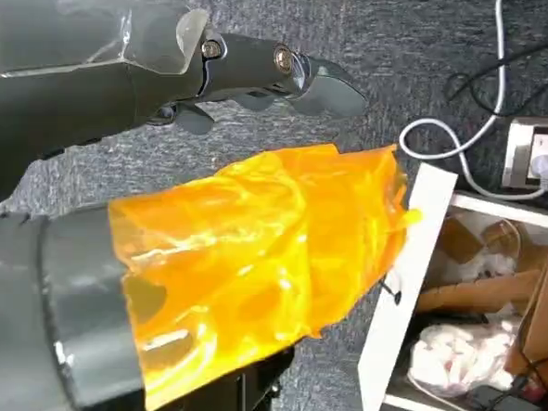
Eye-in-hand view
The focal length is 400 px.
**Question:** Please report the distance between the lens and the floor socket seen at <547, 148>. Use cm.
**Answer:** 63.9 cm

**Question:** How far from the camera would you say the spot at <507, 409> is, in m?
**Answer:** 0.621 m

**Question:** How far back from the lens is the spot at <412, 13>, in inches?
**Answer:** 25.3 in

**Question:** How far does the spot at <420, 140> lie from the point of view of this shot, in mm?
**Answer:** 671 mm

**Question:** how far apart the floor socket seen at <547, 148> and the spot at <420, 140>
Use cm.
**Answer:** 19.5 cm

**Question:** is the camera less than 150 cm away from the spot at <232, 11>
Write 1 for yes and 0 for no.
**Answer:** 1

